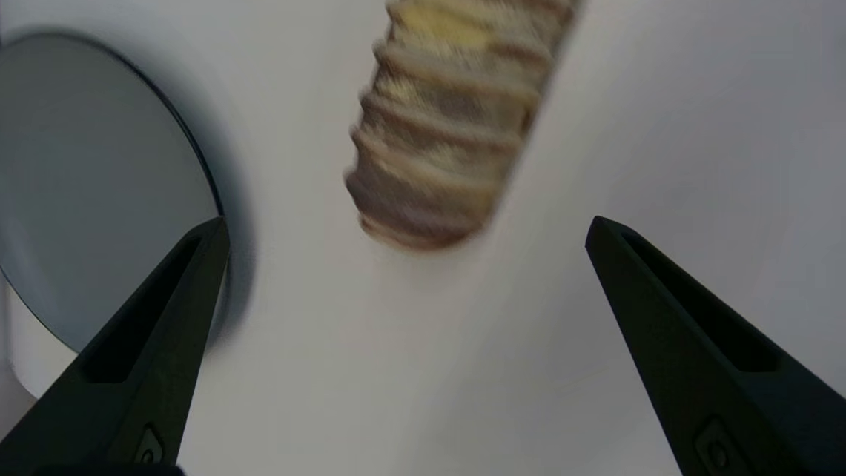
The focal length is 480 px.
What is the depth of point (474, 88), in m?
0.166
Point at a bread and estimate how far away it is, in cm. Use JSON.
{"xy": [451, 98], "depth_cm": 17.0}
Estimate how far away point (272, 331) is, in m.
0.302
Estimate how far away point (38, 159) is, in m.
0.315
